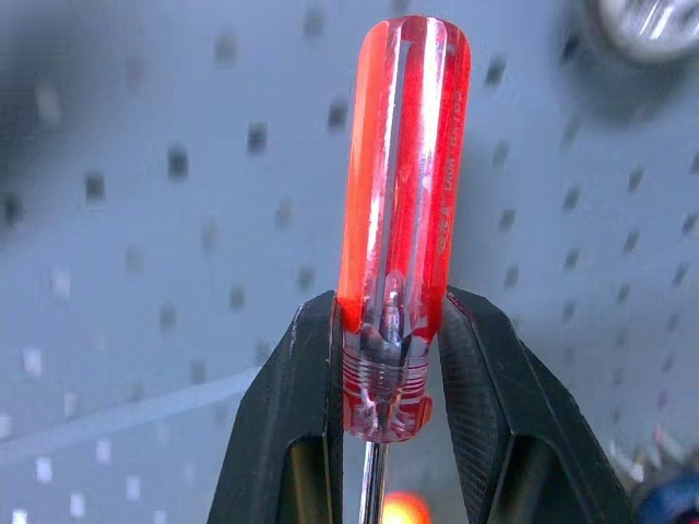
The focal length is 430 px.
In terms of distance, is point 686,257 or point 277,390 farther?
point 686,257

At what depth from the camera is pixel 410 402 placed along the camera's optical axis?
0.094m

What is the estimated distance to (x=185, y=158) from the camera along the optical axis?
135 mm

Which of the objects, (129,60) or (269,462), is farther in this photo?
(129,60)

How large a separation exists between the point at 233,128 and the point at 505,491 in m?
0.119

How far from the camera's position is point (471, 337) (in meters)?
0.075

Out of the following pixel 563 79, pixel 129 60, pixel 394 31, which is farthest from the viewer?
pixel 563 79

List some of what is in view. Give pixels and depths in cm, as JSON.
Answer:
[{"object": "slim red-handled screwdriver", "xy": [399, 207], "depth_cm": 8.4}]

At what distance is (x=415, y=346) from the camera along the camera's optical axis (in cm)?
9.0

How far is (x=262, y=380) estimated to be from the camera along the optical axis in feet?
0.231

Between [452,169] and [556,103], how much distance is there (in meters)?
0.085

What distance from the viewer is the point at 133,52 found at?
0.389ft

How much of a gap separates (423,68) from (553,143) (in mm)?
93

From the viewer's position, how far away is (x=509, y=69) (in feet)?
0.450

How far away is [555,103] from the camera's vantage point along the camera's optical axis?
0.474 ft

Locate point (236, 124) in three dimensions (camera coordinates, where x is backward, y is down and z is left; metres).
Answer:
(-0.133, -0.043, 0.035)

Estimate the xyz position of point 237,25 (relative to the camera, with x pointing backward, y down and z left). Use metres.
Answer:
(-0.120, -0.067, 0.031)

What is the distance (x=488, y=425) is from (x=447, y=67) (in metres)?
0.065
